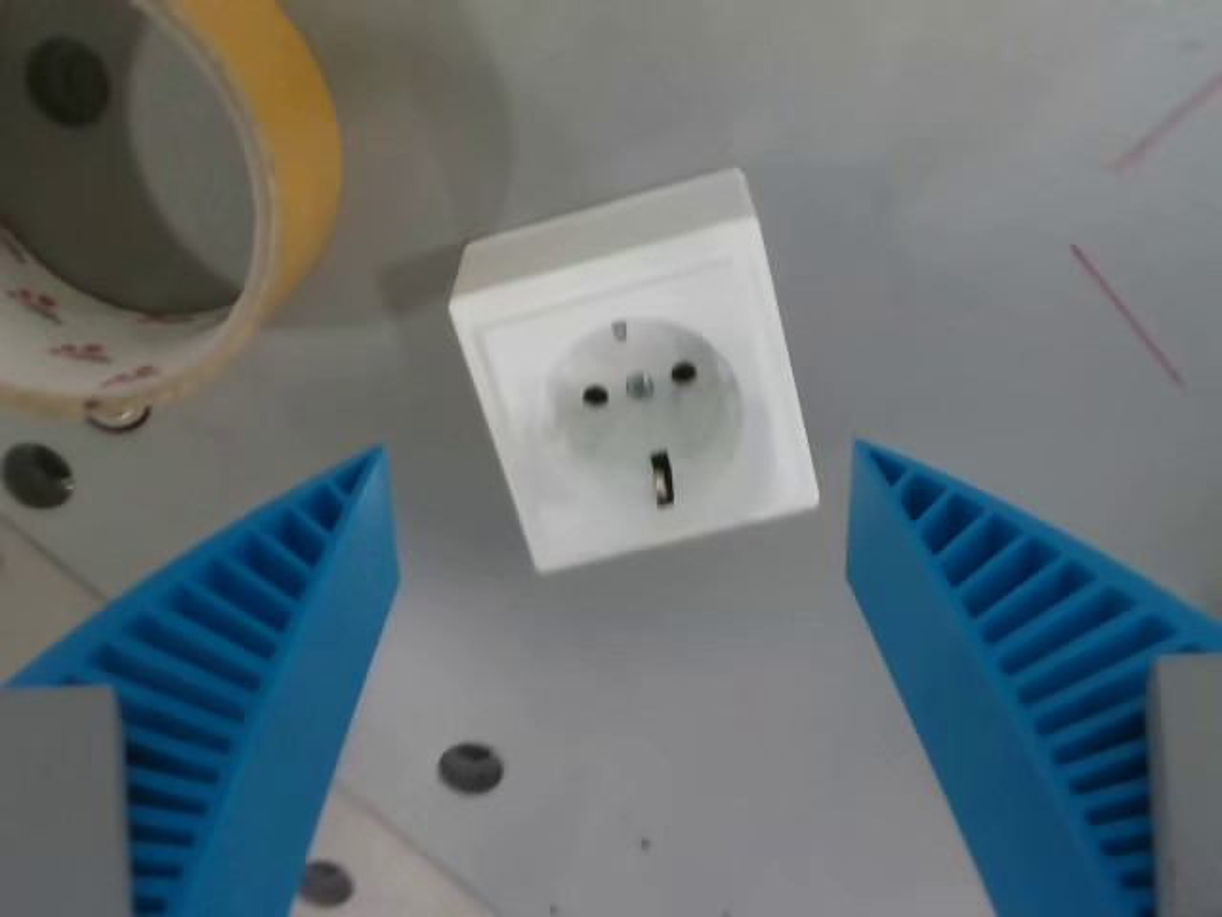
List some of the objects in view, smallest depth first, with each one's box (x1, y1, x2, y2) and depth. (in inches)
1. white power socket: [451, 170, 819, 571]; 9.5 in
2. yellow tape roll: [0, 0, 342, 416]; 9.5 in

